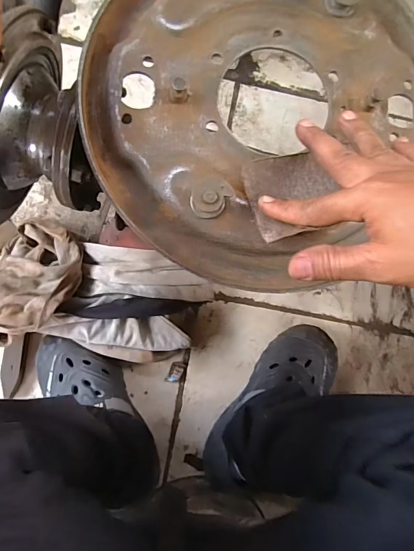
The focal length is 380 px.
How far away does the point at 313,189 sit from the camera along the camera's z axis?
302 millimetres

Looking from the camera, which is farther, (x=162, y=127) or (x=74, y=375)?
(x=74, y=375)

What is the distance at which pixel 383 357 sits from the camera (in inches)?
26.27

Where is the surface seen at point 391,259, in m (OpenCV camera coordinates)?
(0.106, -0.009, 0.220)

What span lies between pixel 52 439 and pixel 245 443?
263mm

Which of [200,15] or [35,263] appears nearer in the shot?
[200,15]

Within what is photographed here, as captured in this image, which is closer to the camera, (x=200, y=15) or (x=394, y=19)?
(x=200, y=15)

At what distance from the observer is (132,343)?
0.56 m

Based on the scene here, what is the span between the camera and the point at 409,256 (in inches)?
8.40

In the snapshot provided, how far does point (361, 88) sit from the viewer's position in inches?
12.44

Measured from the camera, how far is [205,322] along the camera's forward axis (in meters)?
0.65

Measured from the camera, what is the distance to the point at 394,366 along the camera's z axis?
2.183 ft

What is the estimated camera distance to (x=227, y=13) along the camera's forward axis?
0.30m

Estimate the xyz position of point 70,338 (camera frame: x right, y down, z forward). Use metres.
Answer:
(-0.196, 0.090, 0.550)

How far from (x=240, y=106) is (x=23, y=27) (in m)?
0.47

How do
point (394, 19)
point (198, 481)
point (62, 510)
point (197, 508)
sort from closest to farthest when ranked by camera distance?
point (62, 510)
point (394, 19)
point (197, 508)
point (198, 481)

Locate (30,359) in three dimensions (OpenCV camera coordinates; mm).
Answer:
(-282, 134, 609)

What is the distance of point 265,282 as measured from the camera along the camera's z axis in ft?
0.99

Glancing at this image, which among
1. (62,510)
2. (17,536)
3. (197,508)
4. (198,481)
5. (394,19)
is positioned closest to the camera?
(17,536)

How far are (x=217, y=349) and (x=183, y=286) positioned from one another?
0.13 m

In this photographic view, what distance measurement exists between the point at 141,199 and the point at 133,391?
16.30 inches

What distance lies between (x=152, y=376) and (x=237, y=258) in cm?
38.4

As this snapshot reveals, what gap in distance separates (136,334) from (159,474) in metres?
0.22
